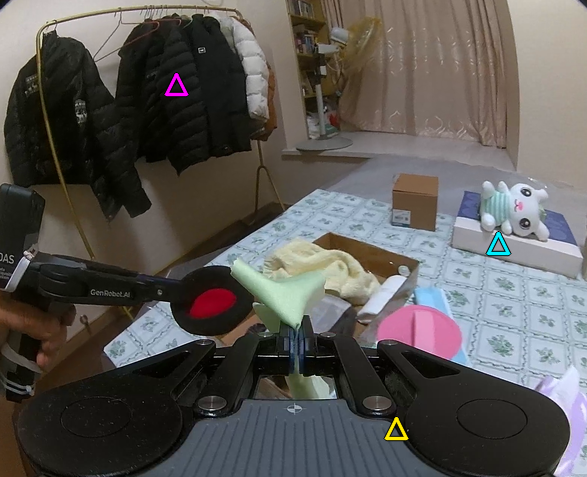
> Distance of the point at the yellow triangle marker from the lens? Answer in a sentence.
In camera coordinates, the point at the yellow triangle marker has a depth of 4.6 centimeters.
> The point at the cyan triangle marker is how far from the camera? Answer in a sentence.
The point at the cyan triangle marker sits 52.1 centimeters from the camera.
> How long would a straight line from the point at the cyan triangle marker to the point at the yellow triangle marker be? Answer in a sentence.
The point at the cyan triangle marker and the point at the yellow triangle marker are 65.4 centimeters apart.
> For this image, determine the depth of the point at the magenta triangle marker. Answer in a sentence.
The estimated depth of the point at the magenta triangle marker from the camera is 89.1 centimeters.
